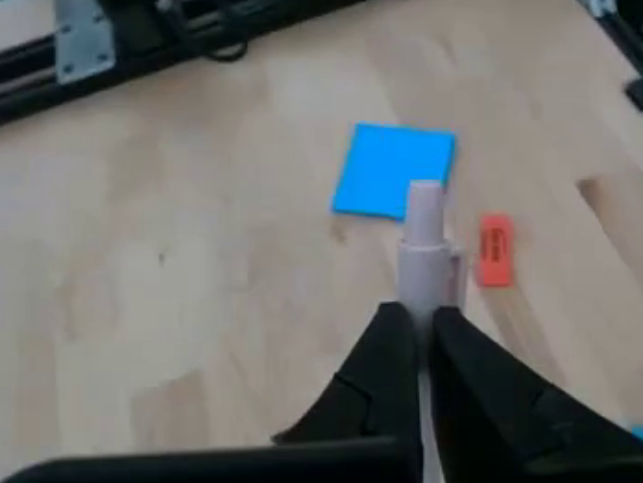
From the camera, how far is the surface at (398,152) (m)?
~0.432 m.
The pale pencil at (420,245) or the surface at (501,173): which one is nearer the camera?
The pale pencil at (420,245).
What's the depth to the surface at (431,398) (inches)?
~3.6 in.
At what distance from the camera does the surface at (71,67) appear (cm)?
~52.8 cm.
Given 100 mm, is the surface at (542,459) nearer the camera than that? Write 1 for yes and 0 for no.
1
